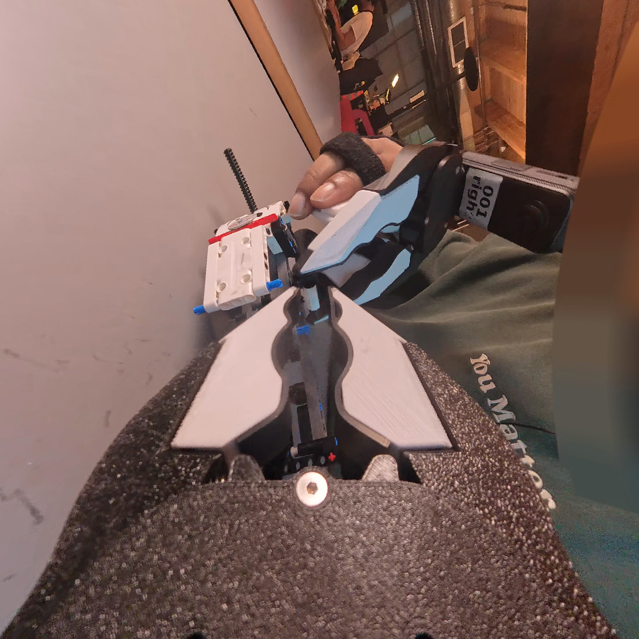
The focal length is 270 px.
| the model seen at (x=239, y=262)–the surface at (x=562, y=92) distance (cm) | 471.9 |
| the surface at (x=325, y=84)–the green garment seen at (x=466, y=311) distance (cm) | 92.8 |
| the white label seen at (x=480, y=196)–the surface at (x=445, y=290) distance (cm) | 14.0 |
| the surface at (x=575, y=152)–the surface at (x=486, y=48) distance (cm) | 308.7 |
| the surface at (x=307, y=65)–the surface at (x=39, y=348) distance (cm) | 84.3 |
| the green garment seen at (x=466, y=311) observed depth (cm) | 29.7 |
